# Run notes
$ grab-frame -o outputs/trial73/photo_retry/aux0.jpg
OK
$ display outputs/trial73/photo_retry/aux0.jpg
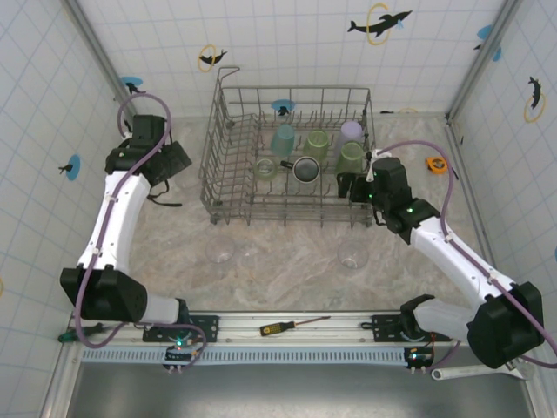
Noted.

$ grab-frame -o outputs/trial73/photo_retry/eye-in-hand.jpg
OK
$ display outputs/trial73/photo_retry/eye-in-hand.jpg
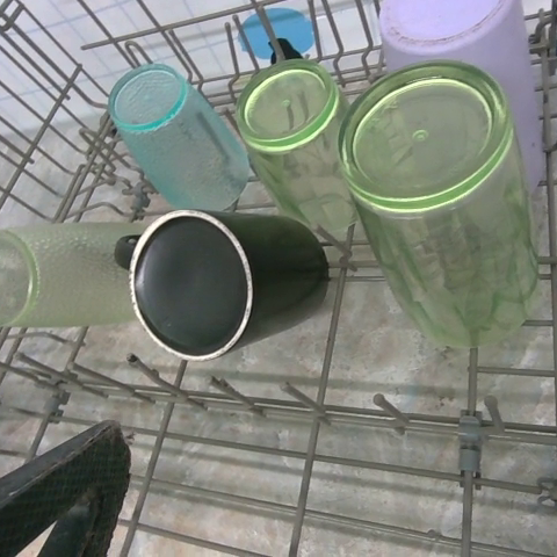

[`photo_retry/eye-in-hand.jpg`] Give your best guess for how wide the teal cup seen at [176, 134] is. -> 6.6 cm
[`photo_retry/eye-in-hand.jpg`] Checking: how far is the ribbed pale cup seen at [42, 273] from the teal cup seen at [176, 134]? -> 11.9 cm
